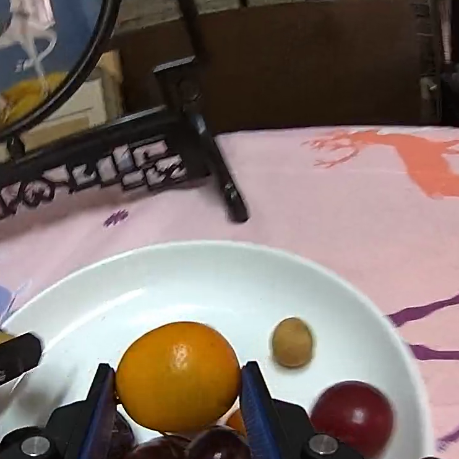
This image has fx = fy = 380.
<question>If the red plum were pushed a little toward the right edge of the frame, would it get farther from the centre? Answer in JSON.</question>
<answer>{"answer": "yes"}</answer>
<question>In a y-up frame laid over the photo, is the y component of the offset vector from the small tan ball-shaped fruit at [292, 342] toward the red plum positive or negative? Answer in JSON.</question>
<answer>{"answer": "negative"}</answer>
